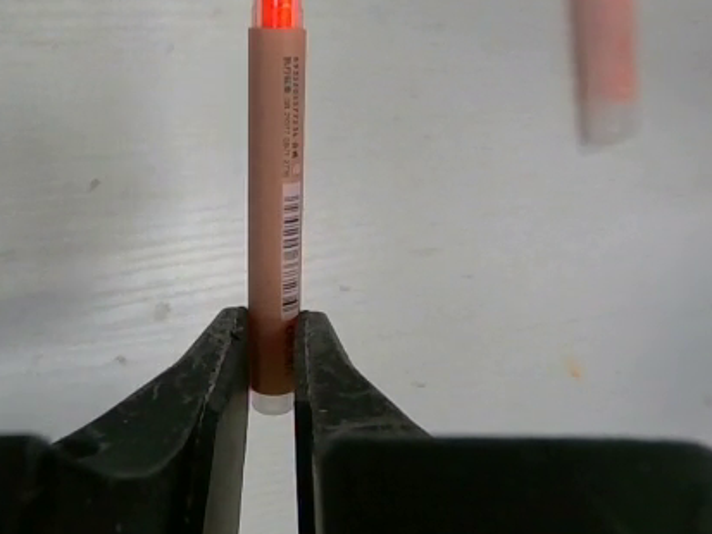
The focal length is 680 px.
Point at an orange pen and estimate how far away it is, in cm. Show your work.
Location: (274, 45)
Opposite edges: (249, 144), (302, 144)
Size in pixels = 302 - 249 = 53 px
Real size ~ 1.0 cm
Distance from the camera = focal length * real size / size in pixels = 680 * 1.0 / 53 = 12.8 cm
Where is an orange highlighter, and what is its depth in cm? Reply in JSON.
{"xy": [605, 18], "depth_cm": 26.2}
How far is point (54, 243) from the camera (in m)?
0.195
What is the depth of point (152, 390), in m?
0.097
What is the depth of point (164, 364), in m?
0.219
